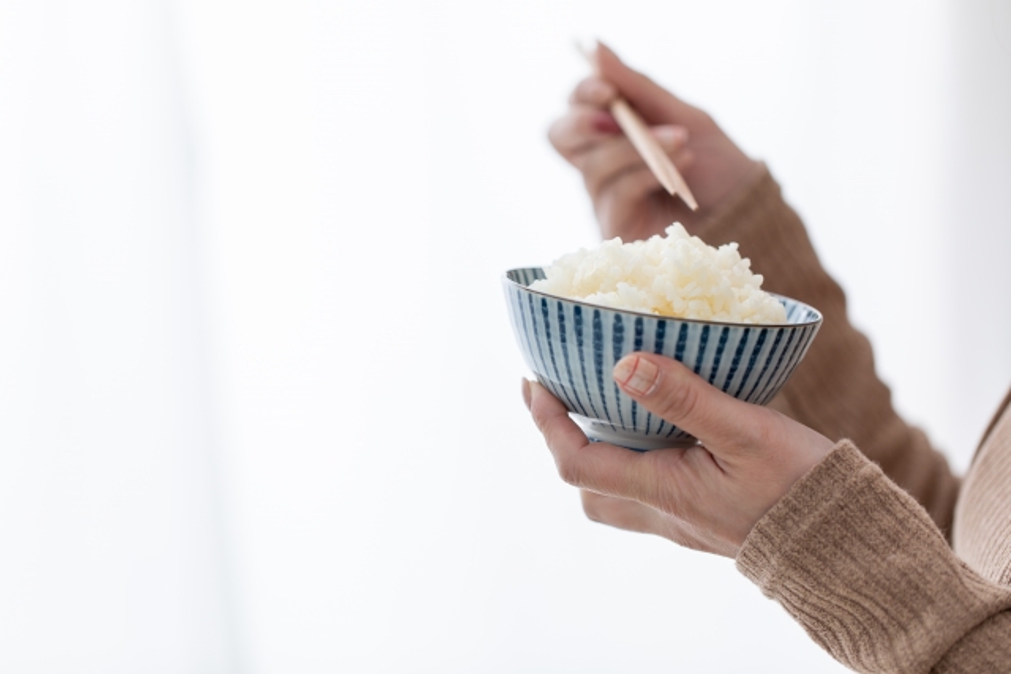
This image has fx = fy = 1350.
From the look of it, the chopsticks seen at <646, 144> are 25.2 inches from the camera.
From where the picture was taken, the ceramic bowl seen at <620, 333> is about 18.1 inches away.
The estimated depth of the white rice seen at <667, 280> from the camera is 18.7 inches.
